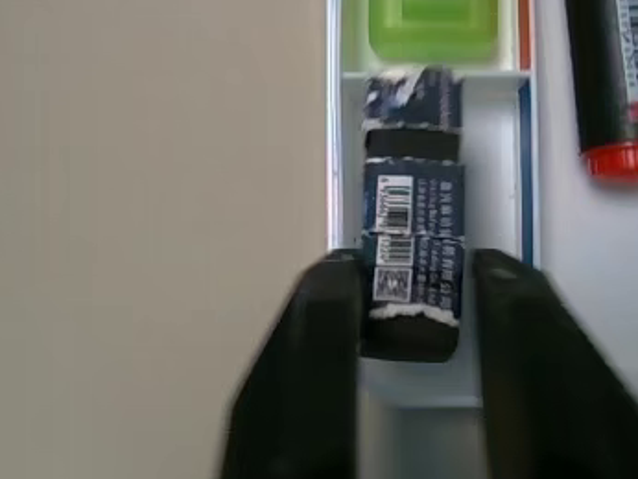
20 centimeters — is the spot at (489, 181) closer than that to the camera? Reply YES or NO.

YES

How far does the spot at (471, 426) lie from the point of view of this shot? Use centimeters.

It's about 14.5 centimeters away.

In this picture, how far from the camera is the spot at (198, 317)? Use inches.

It's 6.0 inches away.

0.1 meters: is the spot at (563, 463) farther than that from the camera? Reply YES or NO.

NO

